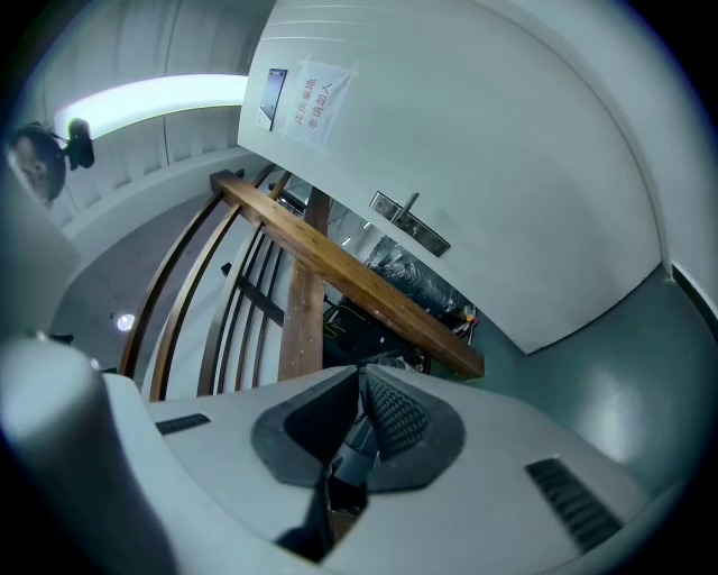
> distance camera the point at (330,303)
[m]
Roughly 1.565 meters from the viewpoint.
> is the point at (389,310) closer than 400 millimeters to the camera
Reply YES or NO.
NO
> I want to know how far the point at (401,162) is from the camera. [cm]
It's about 49.4 centimeters away.
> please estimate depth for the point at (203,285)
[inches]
Maybe 69.2 inches.
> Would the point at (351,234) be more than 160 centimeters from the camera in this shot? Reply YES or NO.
YES
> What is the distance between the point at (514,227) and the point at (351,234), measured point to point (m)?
Straight line: 3.648 meters.
